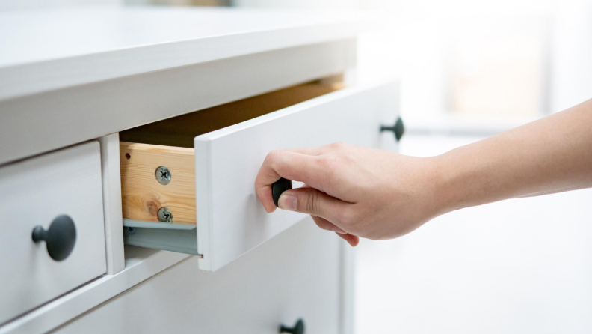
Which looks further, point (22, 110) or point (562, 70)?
point (562, 70)

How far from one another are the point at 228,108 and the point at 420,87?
5.14 feet

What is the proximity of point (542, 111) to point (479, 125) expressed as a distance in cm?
25

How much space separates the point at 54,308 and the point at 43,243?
0.04 m

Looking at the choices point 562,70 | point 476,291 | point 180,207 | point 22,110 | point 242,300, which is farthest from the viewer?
point 562,70

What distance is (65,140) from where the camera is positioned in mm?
336

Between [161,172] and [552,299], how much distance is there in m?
1.50

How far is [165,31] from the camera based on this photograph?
1.57 ft

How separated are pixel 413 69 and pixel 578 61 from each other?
57 centimetres

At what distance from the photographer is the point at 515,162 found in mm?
443

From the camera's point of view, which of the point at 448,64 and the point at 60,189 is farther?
the point at 448,64

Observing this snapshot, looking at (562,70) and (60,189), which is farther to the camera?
(562,70)

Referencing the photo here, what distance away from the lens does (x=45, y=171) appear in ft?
1.10

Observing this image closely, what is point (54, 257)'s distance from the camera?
337 millimetres

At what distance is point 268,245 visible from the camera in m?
0.58

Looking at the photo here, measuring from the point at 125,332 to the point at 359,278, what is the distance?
143 cm

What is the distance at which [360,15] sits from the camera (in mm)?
792

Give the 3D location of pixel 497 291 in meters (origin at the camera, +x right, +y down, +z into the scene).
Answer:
(0.62, 0.38, 1.61)

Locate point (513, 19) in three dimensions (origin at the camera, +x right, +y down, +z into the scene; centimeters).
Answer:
(84, -56, 202)

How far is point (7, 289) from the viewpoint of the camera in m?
0.32

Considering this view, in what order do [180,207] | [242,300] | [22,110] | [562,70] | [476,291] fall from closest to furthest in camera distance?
1. [22,110]
2. [180,207]
3. [242,300]
4. [476,291]
5. [562,70]

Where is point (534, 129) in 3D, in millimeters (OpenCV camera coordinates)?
(205, -32, 449)

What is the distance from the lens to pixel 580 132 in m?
0.44
